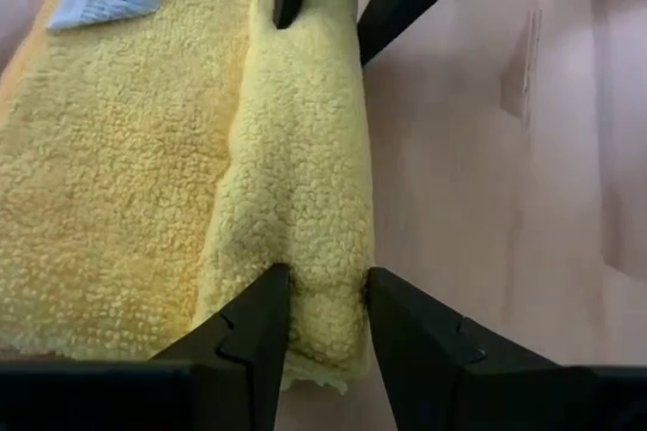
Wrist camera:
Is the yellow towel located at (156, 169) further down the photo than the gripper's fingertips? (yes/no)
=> No.
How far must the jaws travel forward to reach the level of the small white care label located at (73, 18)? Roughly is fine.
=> 5 cm along the approach axis.
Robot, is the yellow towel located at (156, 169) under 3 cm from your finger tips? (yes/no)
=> no
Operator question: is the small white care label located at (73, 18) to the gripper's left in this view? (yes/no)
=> yes
